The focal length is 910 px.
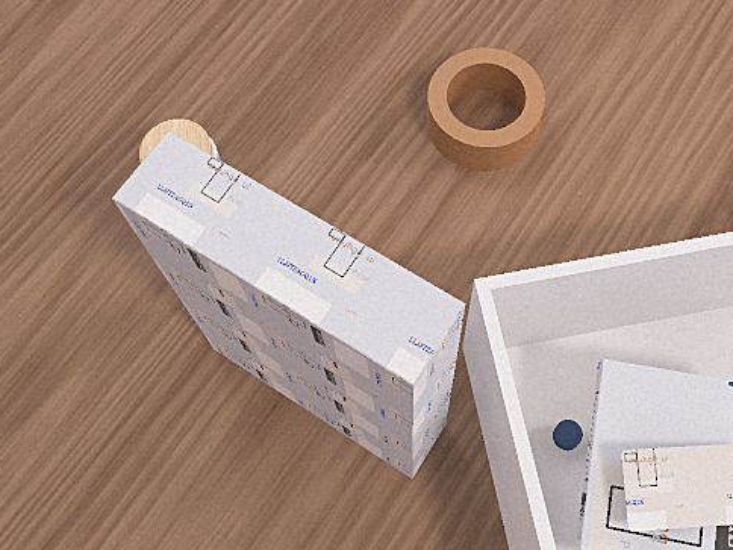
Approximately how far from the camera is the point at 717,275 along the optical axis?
28.75 inches

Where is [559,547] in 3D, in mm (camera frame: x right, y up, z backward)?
(157, -221, -759)

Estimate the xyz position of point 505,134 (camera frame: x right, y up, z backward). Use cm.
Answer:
(13.0, 13.2, -84.8)

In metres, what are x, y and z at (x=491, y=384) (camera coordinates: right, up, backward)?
(0.093, -0.080, -0.682)

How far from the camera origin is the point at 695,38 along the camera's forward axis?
933mm

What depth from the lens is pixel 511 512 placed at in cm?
70.9

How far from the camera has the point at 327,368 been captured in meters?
0.594

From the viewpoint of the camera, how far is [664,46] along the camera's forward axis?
93.1cm

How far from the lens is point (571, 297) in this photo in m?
0.717

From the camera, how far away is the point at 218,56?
950mm

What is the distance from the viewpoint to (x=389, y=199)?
88.2 cm

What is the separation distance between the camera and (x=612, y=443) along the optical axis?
0.672m
